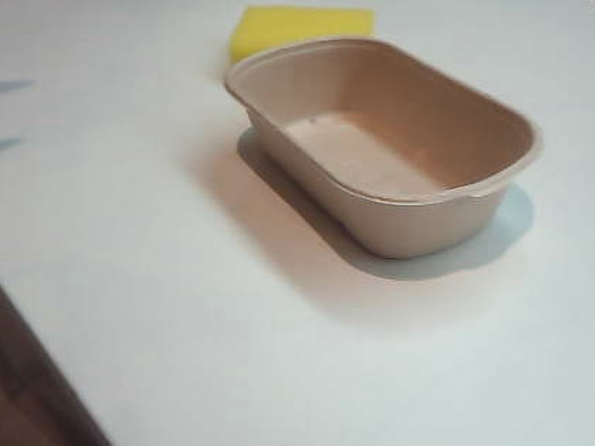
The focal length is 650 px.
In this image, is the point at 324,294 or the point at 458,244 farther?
the point at 458,244

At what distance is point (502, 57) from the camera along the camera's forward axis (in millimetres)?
497

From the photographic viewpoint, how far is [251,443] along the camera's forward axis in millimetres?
239

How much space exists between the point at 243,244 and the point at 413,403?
126mm

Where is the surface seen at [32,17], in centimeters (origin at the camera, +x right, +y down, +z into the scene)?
(-24.2, -18.9, 62.0)

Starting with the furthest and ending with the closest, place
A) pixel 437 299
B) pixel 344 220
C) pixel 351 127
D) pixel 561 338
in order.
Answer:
pixel 351 127 > pixel 344 220 > pixel 437 299 > pixel 561 338

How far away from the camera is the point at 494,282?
0.30 metres

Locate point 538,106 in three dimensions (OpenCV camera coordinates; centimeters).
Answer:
(16.4, -8.0, 43.1)

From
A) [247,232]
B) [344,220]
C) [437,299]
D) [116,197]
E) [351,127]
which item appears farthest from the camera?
[351,127]

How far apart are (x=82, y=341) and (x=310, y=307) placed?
0.10 m

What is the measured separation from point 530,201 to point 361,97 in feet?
0.44

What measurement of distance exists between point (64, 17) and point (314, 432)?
1.672 feet

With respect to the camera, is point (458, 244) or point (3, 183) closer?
point (458, 244)

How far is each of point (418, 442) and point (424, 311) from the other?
6.7 cm

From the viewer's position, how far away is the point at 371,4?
0.61 meters

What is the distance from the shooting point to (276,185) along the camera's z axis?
0.37 meters

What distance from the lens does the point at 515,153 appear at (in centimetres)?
31.2

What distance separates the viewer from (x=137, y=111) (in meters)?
0.46

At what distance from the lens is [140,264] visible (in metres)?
0.33

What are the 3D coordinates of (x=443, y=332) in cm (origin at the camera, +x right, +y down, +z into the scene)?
(6.3, 4.7, 27.5)

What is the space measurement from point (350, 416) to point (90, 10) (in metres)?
0.52

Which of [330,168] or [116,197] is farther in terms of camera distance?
[116,197]

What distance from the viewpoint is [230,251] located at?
1.078ft
